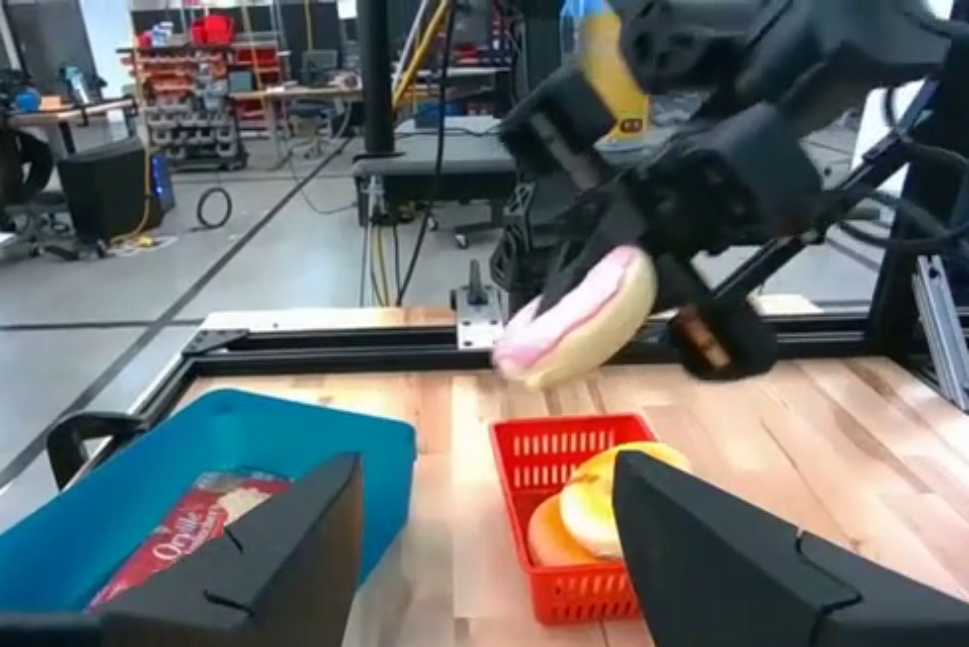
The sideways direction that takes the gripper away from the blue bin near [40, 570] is right.
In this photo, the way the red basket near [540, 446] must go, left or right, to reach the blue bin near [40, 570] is left.
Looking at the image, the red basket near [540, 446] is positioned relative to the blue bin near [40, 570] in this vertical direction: up.
